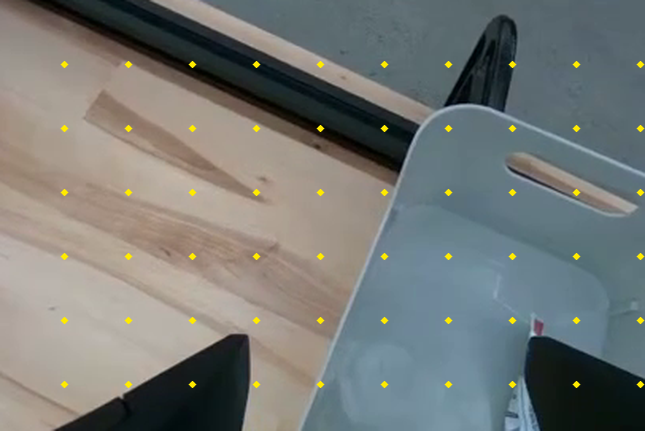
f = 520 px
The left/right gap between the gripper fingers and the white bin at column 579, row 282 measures 11 cm to the right.
